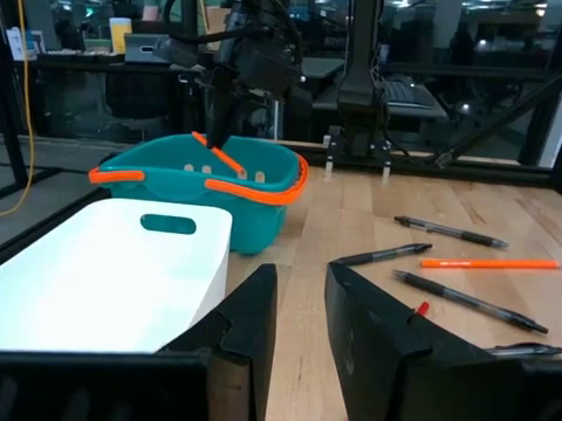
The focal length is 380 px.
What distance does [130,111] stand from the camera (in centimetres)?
266.7

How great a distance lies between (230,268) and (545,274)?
0.36 m

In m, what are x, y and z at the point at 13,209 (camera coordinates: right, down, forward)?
(-1.747, -0.004, 2.391)

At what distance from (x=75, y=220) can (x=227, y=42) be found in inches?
9.23

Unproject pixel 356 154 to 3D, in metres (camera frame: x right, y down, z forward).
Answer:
(0.150, -0.111, 0.763)

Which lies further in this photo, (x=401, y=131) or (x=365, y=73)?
(x=401, y=131)

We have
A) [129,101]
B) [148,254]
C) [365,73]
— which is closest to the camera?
[148,254]

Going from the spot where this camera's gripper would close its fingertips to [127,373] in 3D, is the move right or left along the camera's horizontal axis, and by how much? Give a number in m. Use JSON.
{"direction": "left", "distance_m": 0.020}

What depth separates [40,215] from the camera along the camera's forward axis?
2.31 meters

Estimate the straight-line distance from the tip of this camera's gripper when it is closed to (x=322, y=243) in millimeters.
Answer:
376

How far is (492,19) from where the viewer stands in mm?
3042

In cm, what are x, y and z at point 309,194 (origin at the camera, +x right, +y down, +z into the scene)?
(4.7, -2.6, 63.1)

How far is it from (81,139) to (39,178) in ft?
2.27

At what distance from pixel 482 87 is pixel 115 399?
3735 mm

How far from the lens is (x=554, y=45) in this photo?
3.14 metres

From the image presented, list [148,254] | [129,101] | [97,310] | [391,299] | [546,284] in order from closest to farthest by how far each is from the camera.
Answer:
[391,299] < [97,310] < [148,254] < [546,284] < [129,101]

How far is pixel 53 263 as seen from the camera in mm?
295

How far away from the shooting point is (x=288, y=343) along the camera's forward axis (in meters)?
0.32

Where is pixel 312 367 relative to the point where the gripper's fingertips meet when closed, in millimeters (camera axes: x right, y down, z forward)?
(18, 105, 189)

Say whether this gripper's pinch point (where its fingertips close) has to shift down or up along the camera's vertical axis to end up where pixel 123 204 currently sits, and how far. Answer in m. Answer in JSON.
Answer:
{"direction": "up", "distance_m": 0.026}

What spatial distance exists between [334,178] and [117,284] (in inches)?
17.83

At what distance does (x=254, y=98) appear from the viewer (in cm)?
43.6

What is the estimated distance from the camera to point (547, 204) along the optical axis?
2.112 feet

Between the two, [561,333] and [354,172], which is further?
[354,172]

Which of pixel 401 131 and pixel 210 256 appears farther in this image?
pixel 401 131

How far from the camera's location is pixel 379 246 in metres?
0.48

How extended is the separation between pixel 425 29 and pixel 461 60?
0.40m
